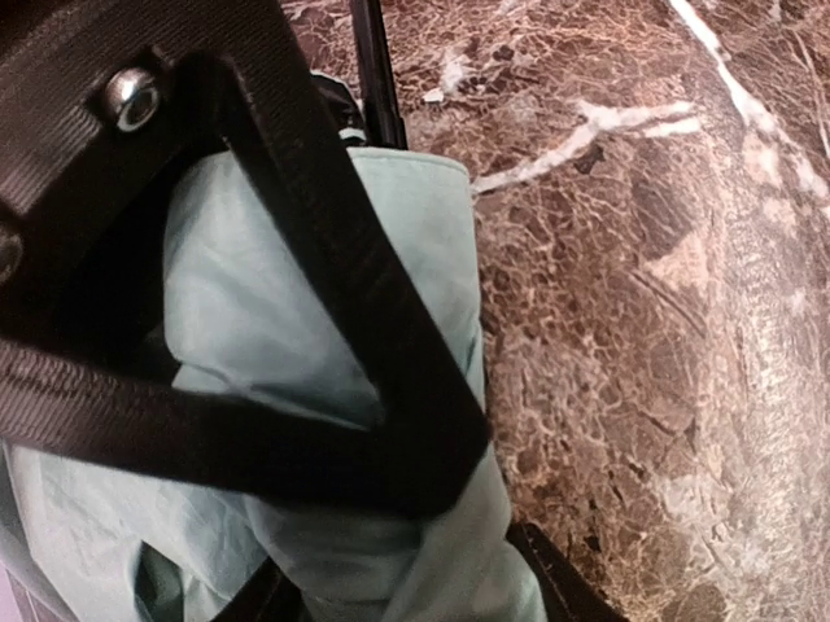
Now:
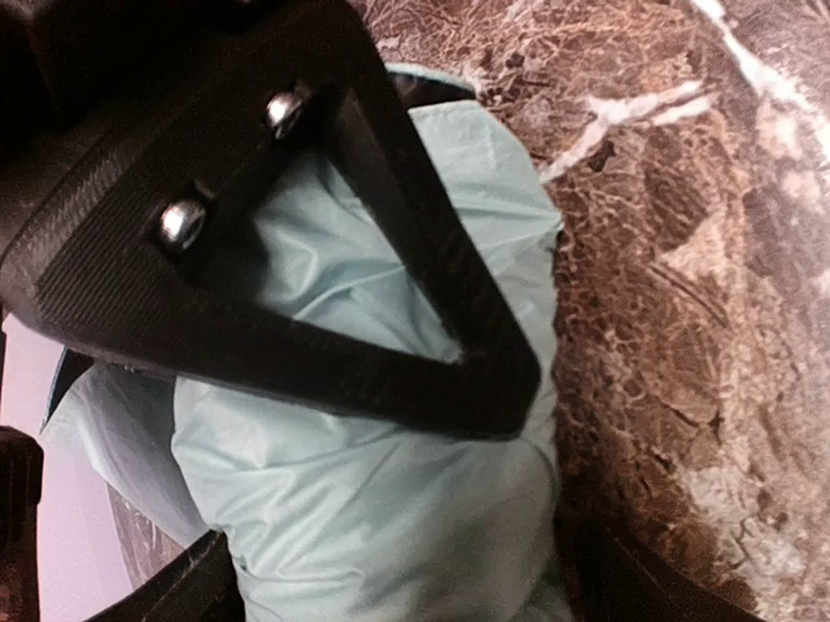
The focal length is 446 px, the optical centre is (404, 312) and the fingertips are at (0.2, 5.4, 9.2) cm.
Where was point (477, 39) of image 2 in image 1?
[464, 27]
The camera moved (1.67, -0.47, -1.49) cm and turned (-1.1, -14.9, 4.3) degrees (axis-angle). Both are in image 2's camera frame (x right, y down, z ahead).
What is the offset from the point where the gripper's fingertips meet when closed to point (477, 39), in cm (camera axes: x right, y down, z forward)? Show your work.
Match in image 1: (464, 27)
Lens distortion: large, but it mostly cancels out here
Without the rotation = (464, 27) rotated by (1.1, 14.9, -4.3) degrees = (566, -13)
Disparity in x = 566 − 477 = 89 px
Pixels from centre = 566 − 404 = 162 px
Depth = (focal length × move right − pixels from centre × move ahead) ÷ disparity = (446 × 1.67 − 162 × (-1.49)) ÷ 89 = (744.82 − (-241.38)) ÷ 89 = 986.2 ÷ 89 = 11.1 cm
Right of the camera ≈ 2.1 cm
Down from the camera ≈ -7.9 cm
From the fingertips = (right, down, depth) − fingertips = (2.1, -7.9, 11.1) − (0.2, 5.4, 9.2) = (1.9, -13.3, 1.9) cm
Is that point where the fingertips would close? no
